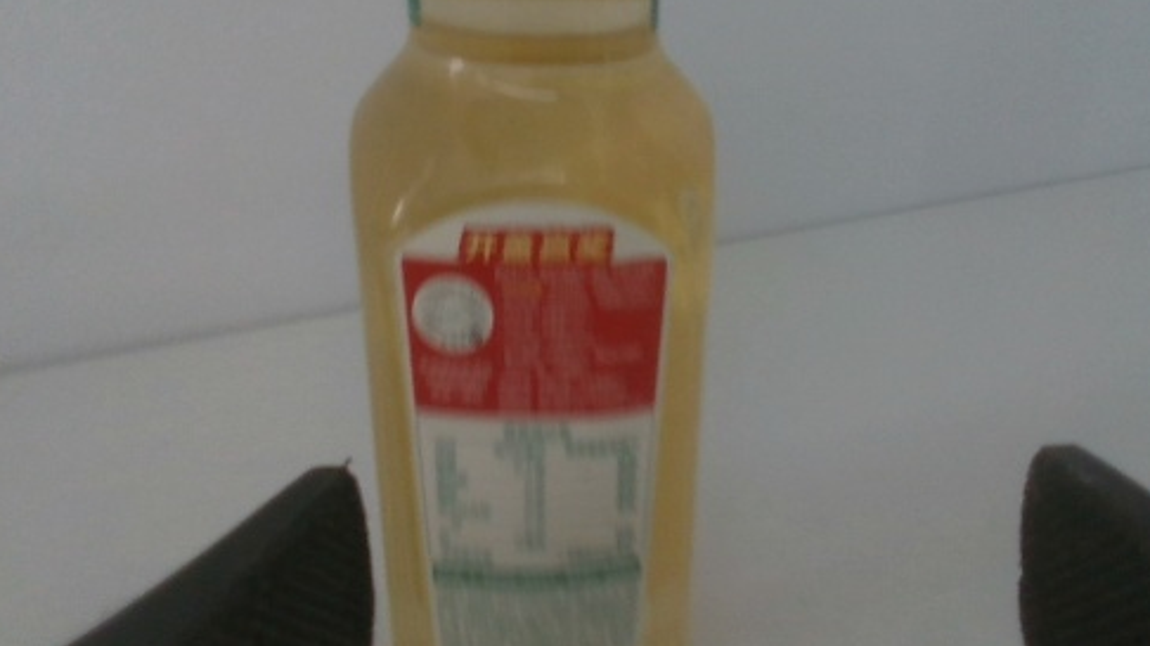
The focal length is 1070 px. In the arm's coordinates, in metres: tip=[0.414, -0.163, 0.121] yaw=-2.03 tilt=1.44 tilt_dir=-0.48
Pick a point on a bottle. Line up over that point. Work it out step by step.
Bottle: at (538, 332)
Spot straight below the gripper: below the picture
Gap right in the picture ≈ -0.022 m
Gap up in the picture ≈ 0.055 m
Picture right, in the arm's axes = (cos(yaw), sin(yaw)) = (cos(-2.03), sin(-2.03)) = (-0.443, -0.896)
Picture up, in the arm's axes = (-sin(yaw), cos(yaw)) = (0.896, -0.443)
Move = gap right × picture right + gap up × picture up = -0.022 × (-0.443, -0.896) + 0.055 × (0.896, -0.443) = (0.059, -0.005) m
Goal = tip + move = (0.414, -0.163) + (0.059, -0.005) = (0.473, -0.168) m
Length of the move = √(0.059² + (-0.005)²) = 0.059 m
Lined up to begin with (within 0.02 m)? 0.059 ≥ 0.02, so no
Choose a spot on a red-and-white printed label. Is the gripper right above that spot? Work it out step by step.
Red-and-white printed label: at (538, 438)
Spot straight below the gripper: below the picture
Gap right in the picture ≈ -0.020 m
Gap up in the picture ≈ 0.055 m
Picture right, in the arm's axes = (cos(yaw), sin(yaw)) = (cos(-2.03), sin(-2.03)) = (-0.443, -0.896)
Picture up, in the arm's axes = (-sin(yaw), cos(yaw)) = (0.896, -0.443)
Move = gap right × picture right + gap up × picture up = -0.020 × (-0.443, -0.896) + 0.055 × (0.896, -0.443) = (0.058, -0.006) m
Goal = tip + move = (0.414, -0.163) + (0.058, -0.006) = (0.472, -0.169) m
Length of the move = √(0.058² + (-0.006)²) = 0.058 m
Lined up (within 0.02 m)? 0.058 ≥ 0.02, so no
